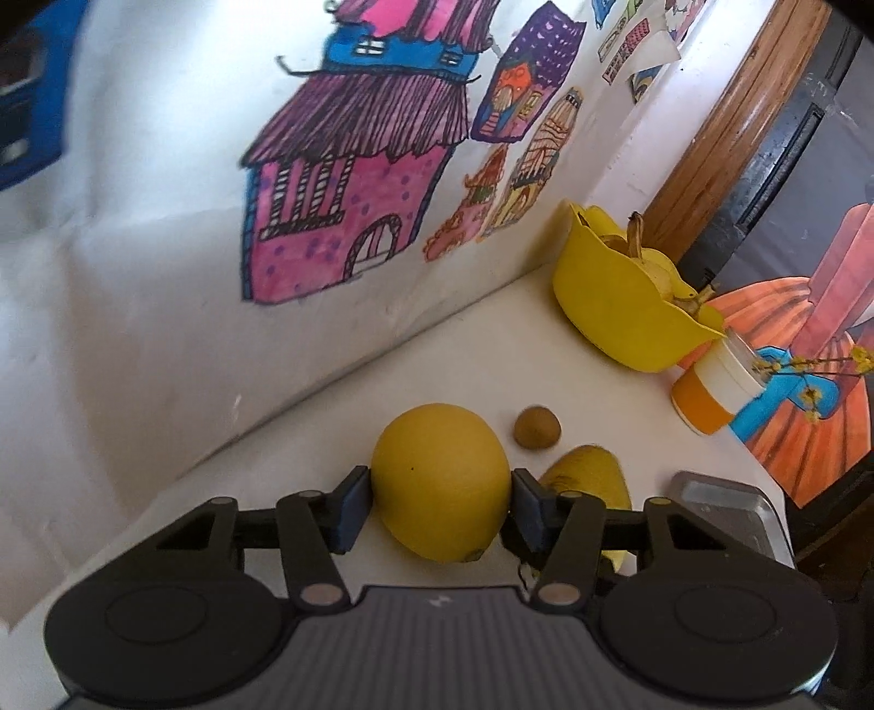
Query: What's the actual width across the round yellow lemon seen at (441, 480)? A rough figure will do.
Result: ~0.05 meters
Query: Find the real distance, not the image one, between the orange-and-white cup seen at (709, 395) and the round yellow lemon seen at (441, 480). A rough figure will do.
Result: ~0.36 meters
Query: How far is the yellow scalloped bowl seen at (618, 312) away from the metal tray seen at (731, 508)? A rough figure will do.
Result: ~0.22 meters
Query: The round yellow lemon seen at (441, 480) and the orange-and-white cup seen at (709, 395): which of them is farther from the lens?
Result: The orange-and-white cup
